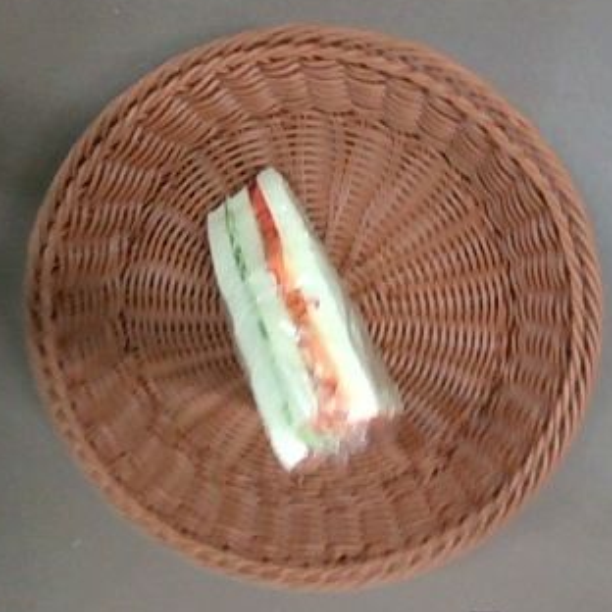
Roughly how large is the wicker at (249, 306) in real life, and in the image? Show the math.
Physical size ≈ 29.1 cm
Opposite edges: (28, 306), (599, 306)
Size in the image = 599 - 28 = 571 px
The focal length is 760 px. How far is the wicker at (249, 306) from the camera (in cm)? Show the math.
Distance from the camera = focal length × physical size / size in the image = 760 × 29.1 / 571 = 38.7 cm
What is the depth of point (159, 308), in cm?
42.9
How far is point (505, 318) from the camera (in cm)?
43.3
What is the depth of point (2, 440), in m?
0.460
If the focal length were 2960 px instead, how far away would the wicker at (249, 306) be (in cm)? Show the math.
Distance from the camera = focal length × physical size / size in the image = 2960 × 29.1 / 571 = 150.9 cm
